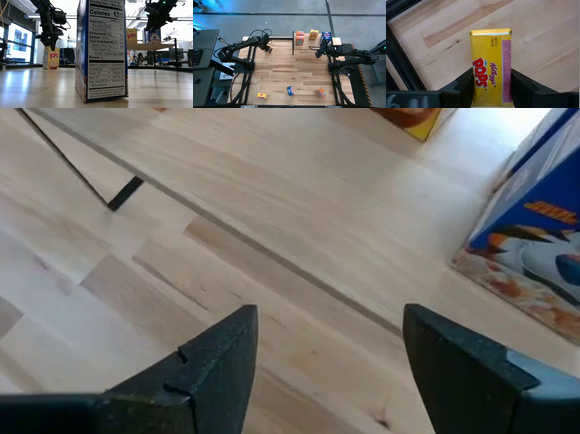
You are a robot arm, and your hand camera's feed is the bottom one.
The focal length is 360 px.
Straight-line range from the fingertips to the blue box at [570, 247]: 88 mm.
